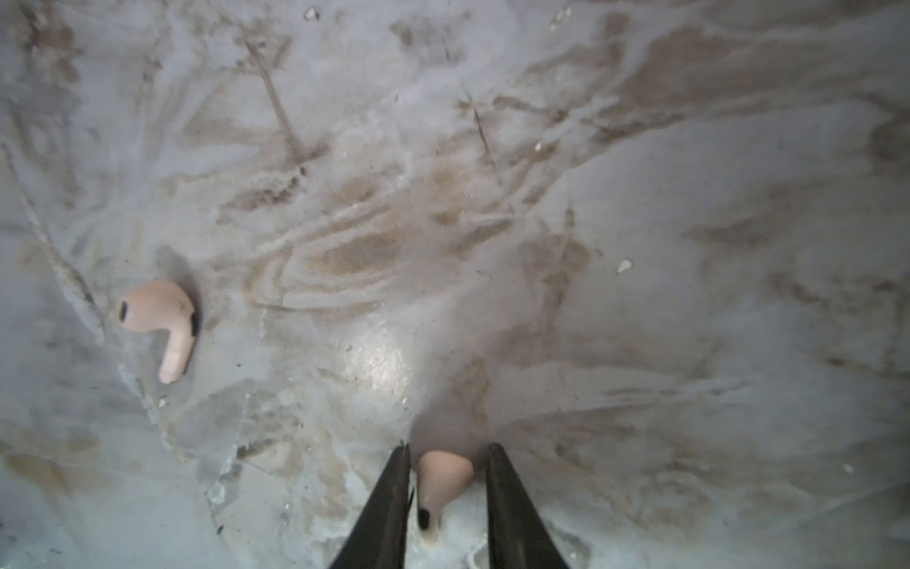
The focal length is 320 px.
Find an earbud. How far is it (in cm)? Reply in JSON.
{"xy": [156, 307], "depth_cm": 9.3}
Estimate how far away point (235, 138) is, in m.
0.093
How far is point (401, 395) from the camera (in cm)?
9.8
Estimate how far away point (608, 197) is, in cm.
8.1
